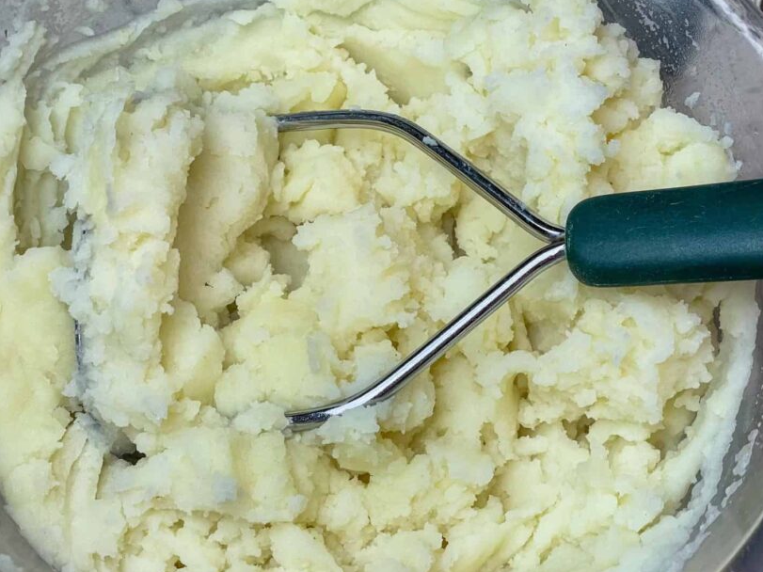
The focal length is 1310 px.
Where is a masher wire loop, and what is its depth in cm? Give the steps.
Position in the image: (468, 312)
Edges: (422, 370), (434, 135)
Apparent size = sqrt((434 - 422)^2 + (370 - 135)^2) = 235 px
Physical size: about 6.5 cm
Depth = focal length * physical size / apparent size = 1310 * 6.5 / 235 = 36.2 cm
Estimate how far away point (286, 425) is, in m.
0.366
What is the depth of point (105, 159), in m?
0.355
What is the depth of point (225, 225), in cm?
38.6
